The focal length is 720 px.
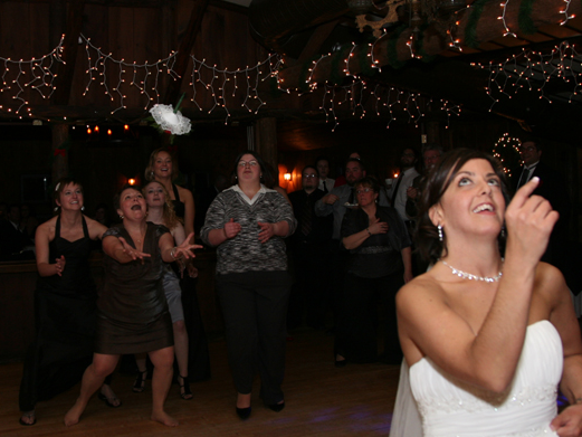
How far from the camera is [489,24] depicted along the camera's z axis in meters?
4.87

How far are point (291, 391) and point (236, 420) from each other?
674 mm

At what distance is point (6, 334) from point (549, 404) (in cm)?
519

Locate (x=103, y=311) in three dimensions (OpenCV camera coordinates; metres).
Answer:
(-1.04, 0.51, 3.96)

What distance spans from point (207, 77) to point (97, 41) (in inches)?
47.2

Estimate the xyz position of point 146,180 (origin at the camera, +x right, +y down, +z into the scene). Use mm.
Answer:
(-950, -250, 4665)

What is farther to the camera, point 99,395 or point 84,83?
point 84,83

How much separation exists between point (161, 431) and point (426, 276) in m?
2.82

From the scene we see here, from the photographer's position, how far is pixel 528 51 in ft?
23.5

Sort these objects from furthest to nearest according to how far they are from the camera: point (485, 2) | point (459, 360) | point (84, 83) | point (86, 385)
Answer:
point (84, 83) > point (485, 2) > point (86, 385) > point (459, 360)

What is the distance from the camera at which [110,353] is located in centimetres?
394

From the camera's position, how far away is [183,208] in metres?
4.95

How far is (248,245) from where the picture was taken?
166 inches

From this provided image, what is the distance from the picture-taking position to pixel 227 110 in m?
7.48

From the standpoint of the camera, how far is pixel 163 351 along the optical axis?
160 inches

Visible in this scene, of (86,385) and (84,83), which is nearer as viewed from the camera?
(86,385)

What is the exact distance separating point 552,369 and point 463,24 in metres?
3.85

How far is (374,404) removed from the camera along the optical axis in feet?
15.0

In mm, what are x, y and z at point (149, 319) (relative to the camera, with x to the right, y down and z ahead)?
(-789, 555, 3970)

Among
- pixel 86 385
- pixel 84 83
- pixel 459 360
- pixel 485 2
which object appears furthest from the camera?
pixel 84 83

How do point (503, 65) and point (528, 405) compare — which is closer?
point (528, 405)

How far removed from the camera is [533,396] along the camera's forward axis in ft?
5.16

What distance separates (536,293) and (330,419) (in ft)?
9.15
